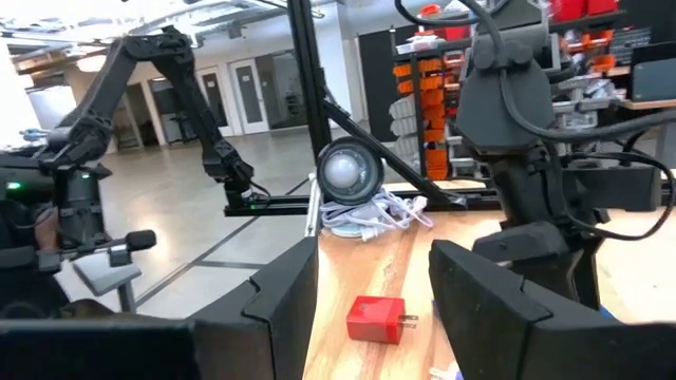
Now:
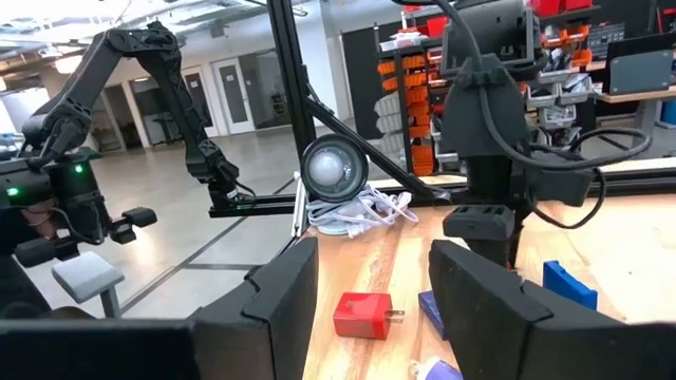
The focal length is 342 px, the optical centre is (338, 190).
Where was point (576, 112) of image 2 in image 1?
[597, 118]
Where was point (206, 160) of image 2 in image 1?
[222, 161]
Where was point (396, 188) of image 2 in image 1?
[411, 192]
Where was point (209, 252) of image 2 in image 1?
[222, 250]
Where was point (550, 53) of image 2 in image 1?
[571, 58]
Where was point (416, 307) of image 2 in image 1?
[430, 313]
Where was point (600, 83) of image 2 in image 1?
[623, 90]
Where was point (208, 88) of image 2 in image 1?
[224, 88]
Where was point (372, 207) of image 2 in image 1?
[386, 210]
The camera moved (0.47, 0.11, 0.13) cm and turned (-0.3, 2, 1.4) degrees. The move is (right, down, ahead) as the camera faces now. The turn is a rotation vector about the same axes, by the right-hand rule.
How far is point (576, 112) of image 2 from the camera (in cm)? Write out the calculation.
In image 1: (597, 118)
Lens distortion: small
Corrected for the turn = (597, 118) rotated by (0.3, -2, -1.4) degrees = (577, 112)
Parallax in x = 577 - 576 = 1 px, too small to triangulate
Depth ≈ 199.7 cm
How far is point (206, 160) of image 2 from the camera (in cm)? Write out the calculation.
In image 1: (222, 161)
Lens distortion: small
Corrected for the turn = (222, 161) rotated by (0.3, -2, -1.4) degrees = (208, 162)
Parallax in x = 208 - 206 = 2 px, too small to triangulate
Depth ≈ 75.4 cm
